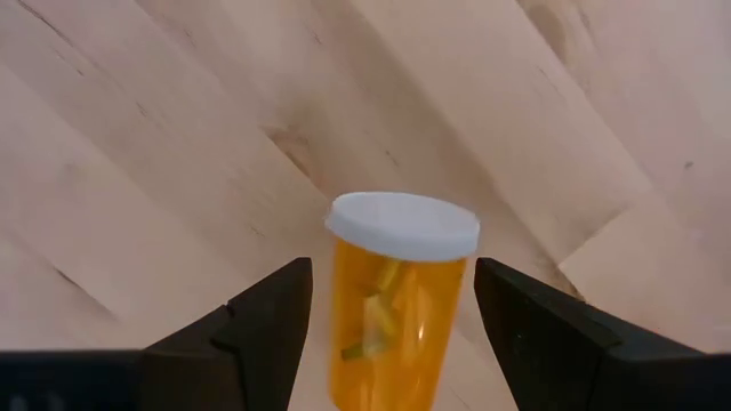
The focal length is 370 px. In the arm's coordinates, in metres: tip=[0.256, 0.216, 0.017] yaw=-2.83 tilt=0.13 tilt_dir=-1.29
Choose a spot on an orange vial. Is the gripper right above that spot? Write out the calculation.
Orange vial: pixel (393, 314)
Spot straight below the gripper: (398, 268)
Offset right in the image ≈ -0.001 m
Offset up in the image ≈ -0.013 m
Image right, in the arm's axes = (cos(yaw), sin(yaw)) = (cos(-2.83), sin(-2.83)) = (-0.952, -0.307)
Image up, in the arm's axes = (-sin(yaw), cos(yaw)) = (0.307, -0.952)
Move = offset right × image right + offset up × image up = -0.001 × (-0.952, -0.307) + (-0.013) × (0.307, -0.952) = (-0.003, 0.013) m
Goal = tip + move = (0.256, 0.216) + (-0.003, 0.013) = (0.253, 0.229) m
Distance to move = √((-0.003)² + 0.013²) = 0.013 m
Lined up (within 0.02 m)? 0.013 < 0.02, so yes
